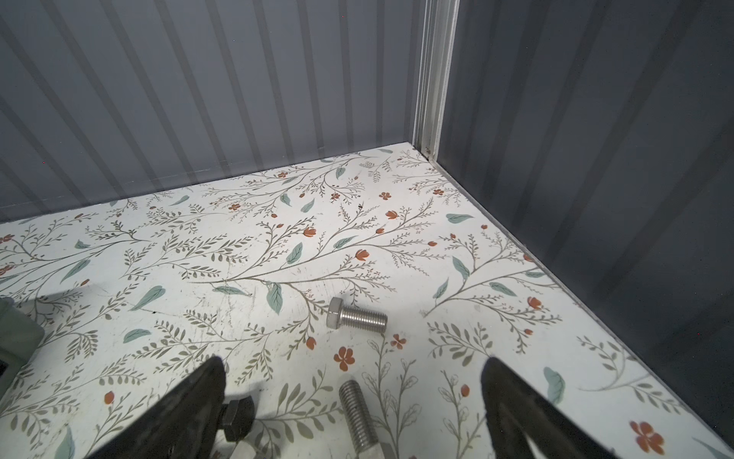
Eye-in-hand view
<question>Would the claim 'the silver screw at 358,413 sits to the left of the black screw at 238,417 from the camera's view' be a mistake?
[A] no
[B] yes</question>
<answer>[B]</answer>
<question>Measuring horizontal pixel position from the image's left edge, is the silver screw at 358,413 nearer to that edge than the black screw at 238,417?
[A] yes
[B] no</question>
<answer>[B]</answer>
